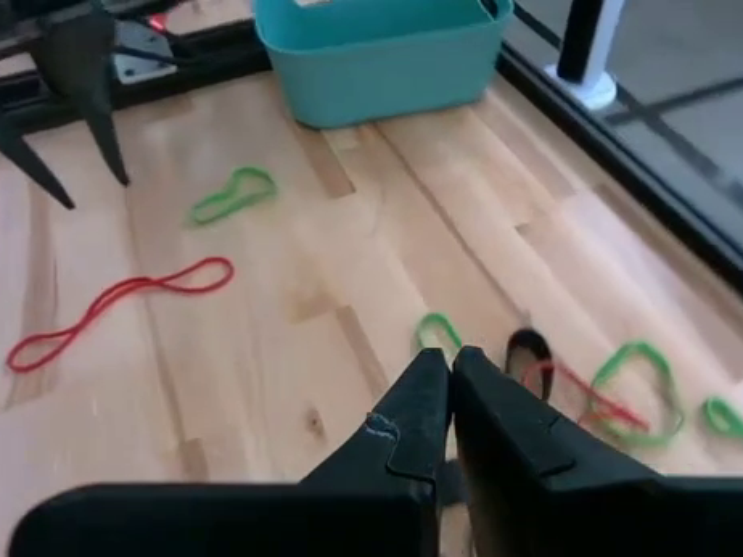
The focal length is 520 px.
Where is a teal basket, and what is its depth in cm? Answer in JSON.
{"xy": [375, 58], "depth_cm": 39.6}
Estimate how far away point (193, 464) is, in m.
0.276
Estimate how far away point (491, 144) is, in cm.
43.2
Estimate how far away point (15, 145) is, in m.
0.244
